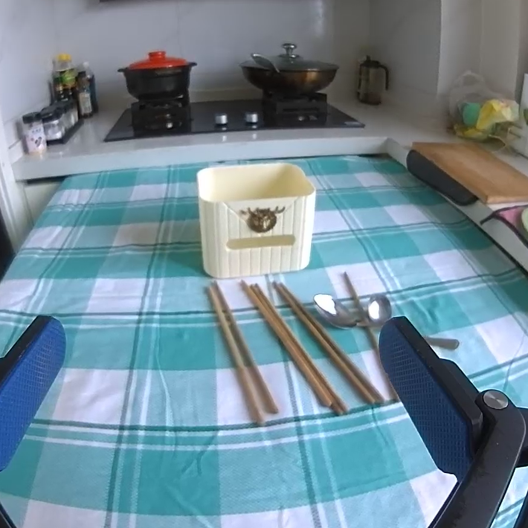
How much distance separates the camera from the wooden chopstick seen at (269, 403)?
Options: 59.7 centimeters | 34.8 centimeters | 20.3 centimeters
34.8 centimeters
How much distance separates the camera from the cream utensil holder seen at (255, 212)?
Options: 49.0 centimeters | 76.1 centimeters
49.0 centimeters
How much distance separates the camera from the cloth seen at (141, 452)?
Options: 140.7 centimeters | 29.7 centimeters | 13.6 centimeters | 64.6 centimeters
29.7 centimeters
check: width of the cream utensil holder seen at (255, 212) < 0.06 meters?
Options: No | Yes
No
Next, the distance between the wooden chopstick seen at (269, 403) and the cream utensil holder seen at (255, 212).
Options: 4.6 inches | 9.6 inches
9.6 inches
